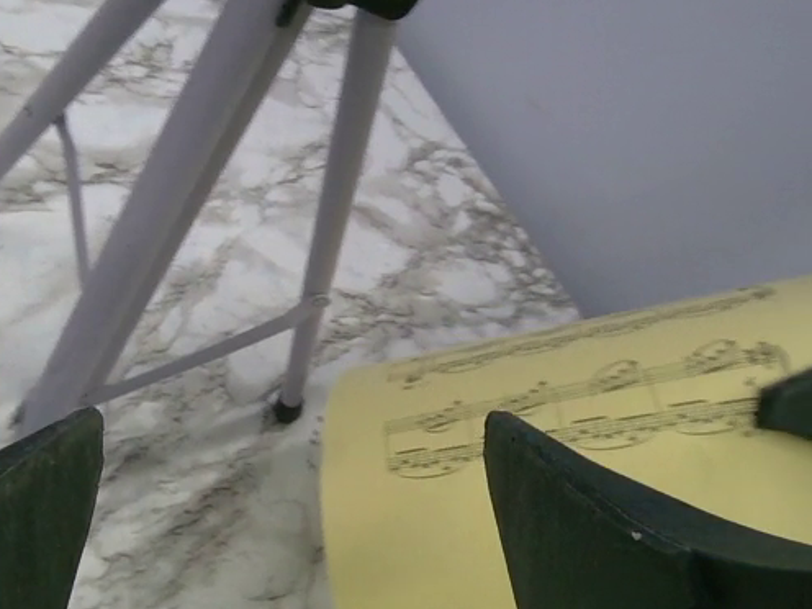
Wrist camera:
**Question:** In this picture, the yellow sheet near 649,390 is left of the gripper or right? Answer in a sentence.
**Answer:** Relative to my fingers, the yellow sheet near 649,390 is on my right.

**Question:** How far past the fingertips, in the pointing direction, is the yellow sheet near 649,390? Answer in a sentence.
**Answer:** In the pointing direction, the distance still to close between the jaws and the yellow sheet near 649,390 is 54 millimeters.

